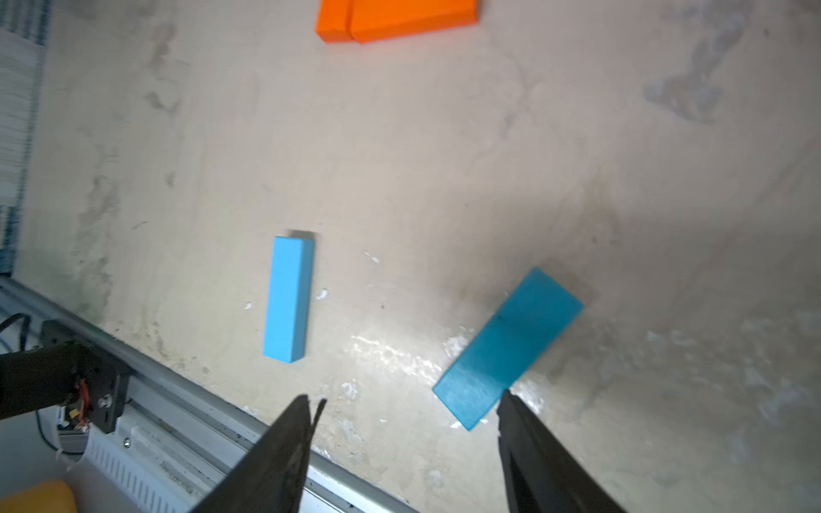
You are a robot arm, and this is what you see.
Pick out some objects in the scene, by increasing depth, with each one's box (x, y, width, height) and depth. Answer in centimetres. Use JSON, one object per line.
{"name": "light blue block", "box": [433, 268, 151, 162], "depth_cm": 15.1}
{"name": "light blue block", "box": [263, 237, 51, 126], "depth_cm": 21.4}

